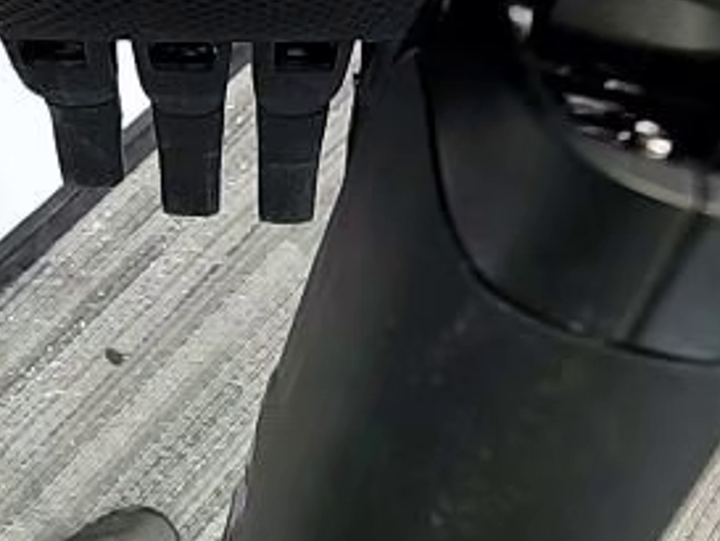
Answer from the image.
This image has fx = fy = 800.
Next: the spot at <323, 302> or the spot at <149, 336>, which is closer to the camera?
the spot at <323, 302>
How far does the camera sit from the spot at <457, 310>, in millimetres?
about 67mm
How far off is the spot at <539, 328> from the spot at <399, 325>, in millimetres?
about 12mm
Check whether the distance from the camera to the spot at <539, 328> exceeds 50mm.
yes
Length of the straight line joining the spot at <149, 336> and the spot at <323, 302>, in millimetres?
about 554mm
